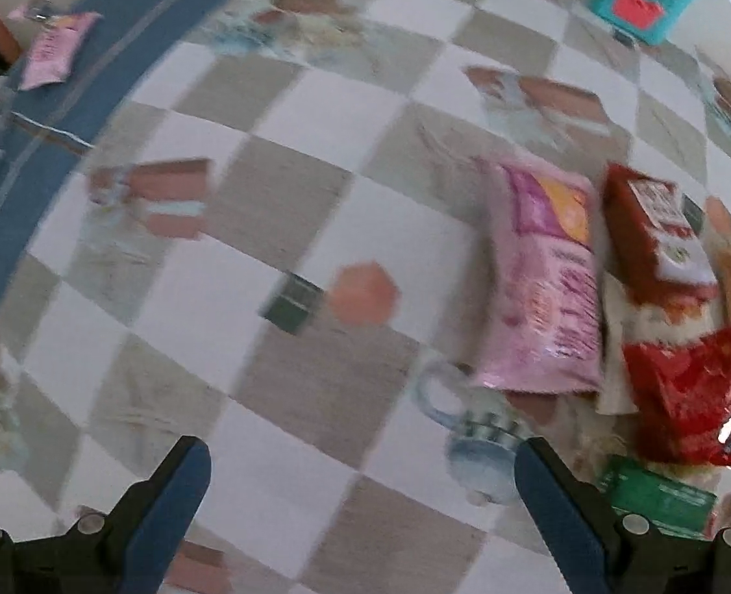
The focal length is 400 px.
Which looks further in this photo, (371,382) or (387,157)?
(387,157)

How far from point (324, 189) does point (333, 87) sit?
7.2 centimetres

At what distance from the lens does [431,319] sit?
17.2 cm

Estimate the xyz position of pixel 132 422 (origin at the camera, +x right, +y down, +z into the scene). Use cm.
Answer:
(-11.3, 5.9, 16.3)

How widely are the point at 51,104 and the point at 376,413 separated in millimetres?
348

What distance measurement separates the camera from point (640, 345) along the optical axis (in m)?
0.137

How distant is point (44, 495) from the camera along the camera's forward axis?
5.95 inches

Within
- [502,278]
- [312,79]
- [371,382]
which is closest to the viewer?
[502,278]

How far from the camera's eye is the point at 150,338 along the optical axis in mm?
173

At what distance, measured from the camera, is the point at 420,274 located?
0.178 meters

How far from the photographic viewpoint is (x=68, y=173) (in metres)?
0.204

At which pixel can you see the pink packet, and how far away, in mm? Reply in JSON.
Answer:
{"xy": [544, 275], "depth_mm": 138}

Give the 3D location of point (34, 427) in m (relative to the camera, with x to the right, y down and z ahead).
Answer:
(-0.191, 0.070, 0.162)

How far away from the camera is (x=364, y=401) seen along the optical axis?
16.4 cm

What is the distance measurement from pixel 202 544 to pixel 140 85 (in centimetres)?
28.8

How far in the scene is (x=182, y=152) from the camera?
0.201 m

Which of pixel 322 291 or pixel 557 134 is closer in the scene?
pixel 322 291

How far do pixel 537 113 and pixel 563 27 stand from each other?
11.7 centimetres
